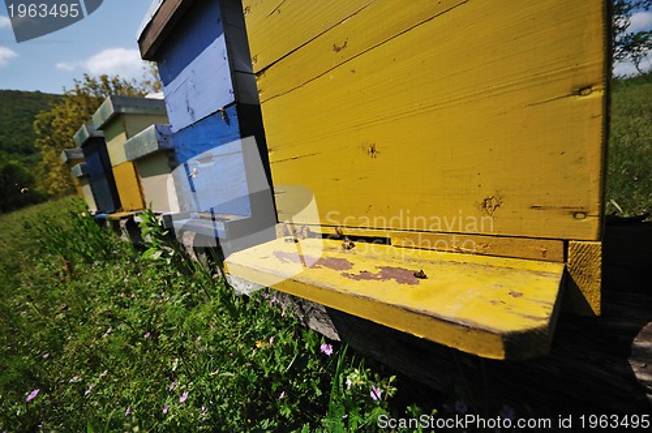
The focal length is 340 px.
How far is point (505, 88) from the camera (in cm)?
47.7
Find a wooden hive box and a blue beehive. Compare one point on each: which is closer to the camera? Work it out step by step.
Wooden hive box: at (116, 136), depth ≈ 166.2 cm
Blue beehive: at (98, 167), depth ≈ 211.1 cm
Compare the depths: 166.2 < 211.1
Closer to the camera: wooden hive box
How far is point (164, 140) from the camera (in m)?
1.26
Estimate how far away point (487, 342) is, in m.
0.40
